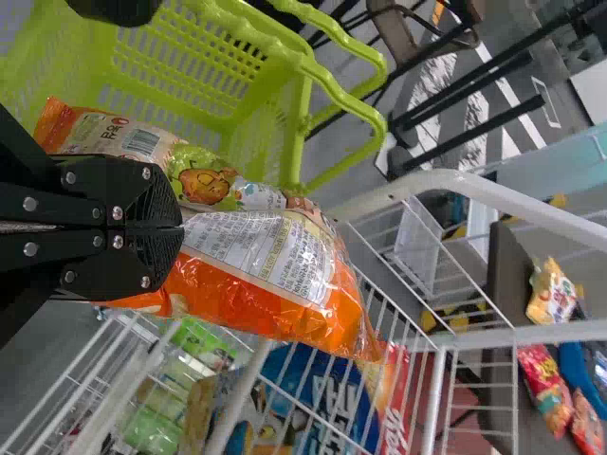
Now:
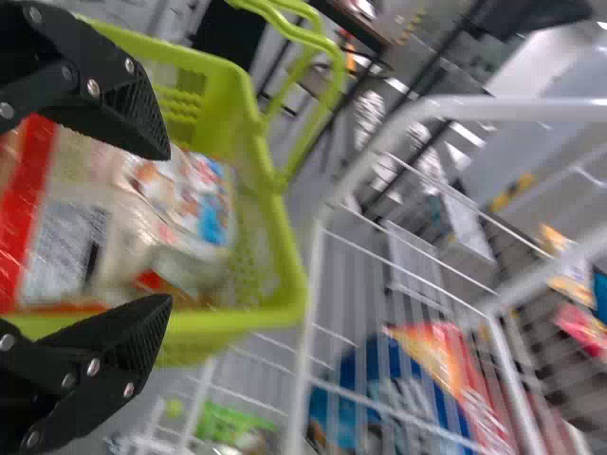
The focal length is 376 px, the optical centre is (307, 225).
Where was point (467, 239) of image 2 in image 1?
[474, 237]
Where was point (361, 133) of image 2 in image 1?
[419, 92]
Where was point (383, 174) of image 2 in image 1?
[424, 143]
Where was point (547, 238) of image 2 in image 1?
[547, 270]
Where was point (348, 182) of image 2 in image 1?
[358, 210]
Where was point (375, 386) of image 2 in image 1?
[318, 380]
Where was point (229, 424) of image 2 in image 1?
[198, 339]
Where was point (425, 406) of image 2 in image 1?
[351, 410]
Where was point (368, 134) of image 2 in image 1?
[426, 94]
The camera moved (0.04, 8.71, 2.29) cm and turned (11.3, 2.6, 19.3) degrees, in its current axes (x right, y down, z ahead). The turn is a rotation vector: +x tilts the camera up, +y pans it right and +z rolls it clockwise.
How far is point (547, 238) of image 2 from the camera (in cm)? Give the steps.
In image 1: (547, 270)
Lens distortion: small
With the camera's turn undone = (547, 270) rotated by (-11.3, -2.6, -19.3) degrees = (542, 264)
Parallax in y = 264 − 238 = 26 px
Pixels from centre = 264 − 225 = 39 px
Depth = (focal length × move down − pixels from centre × move ahead) ÷ parallax = (376 × 8.71 − 39 × 2.29) ÷ 26 = (3274.96 − 89.31) ÷ 26 = 3185.65 ÷ 26 = 122.5 cm
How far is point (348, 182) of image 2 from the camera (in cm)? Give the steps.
In image 1: (358, 210)
Lens distortion: small
With the camera's turn undone = (358, 210) rotated by (-11.3, -2.6, -19.3) degrees = (346, 270)
Parallax in y = 270 − 182 = 88 px
Pixels from centre = 270 − 225 = 45 px
Depth = (focal length × move down − pixels from centre × move ahead) ÷ parallax = (376 × 8.71 − 45 × 2.29) ÷ 88 = (3274.96 − 103.05) ÷ 88 = 3171.91 ÷ 88 = 36.0 cm
